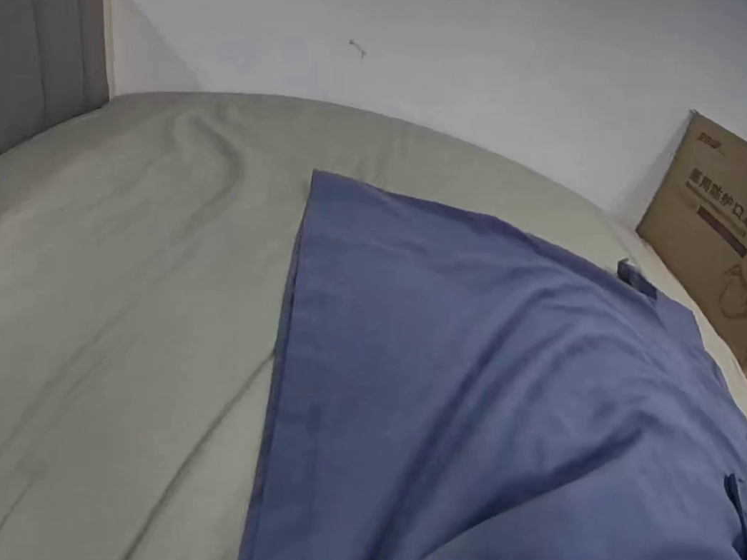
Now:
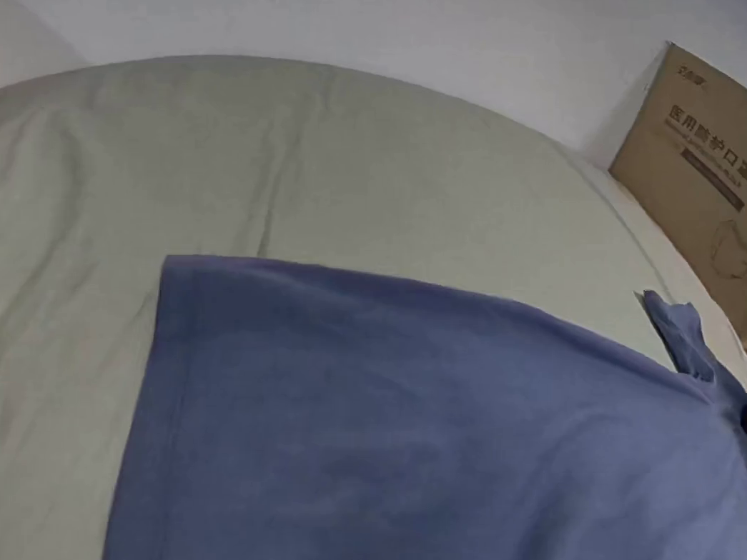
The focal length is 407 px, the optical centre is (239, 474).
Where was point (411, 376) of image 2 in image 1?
[458, 282]
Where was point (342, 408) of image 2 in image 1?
[418, 285]
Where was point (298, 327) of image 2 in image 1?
[391, 249]
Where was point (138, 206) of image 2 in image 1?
[282, 179]
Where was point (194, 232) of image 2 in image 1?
[322, 198]
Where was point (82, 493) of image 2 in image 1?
[267, 286]
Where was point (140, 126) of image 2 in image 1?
[269, 137]
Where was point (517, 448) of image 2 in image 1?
[527, 330]
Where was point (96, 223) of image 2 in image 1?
[254, 182]
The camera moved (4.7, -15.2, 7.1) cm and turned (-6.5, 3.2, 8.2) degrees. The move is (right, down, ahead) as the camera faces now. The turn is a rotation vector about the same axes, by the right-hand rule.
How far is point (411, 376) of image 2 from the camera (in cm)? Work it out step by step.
In image 1: (458, 282)
Lens distortion: too large to triangulate
Depth ~ 18.1 cm
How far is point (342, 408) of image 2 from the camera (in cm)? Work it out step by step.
In image 1: (418, 285)
Lens distortion: too large to triangulate
Depth ~ 17.2 cm
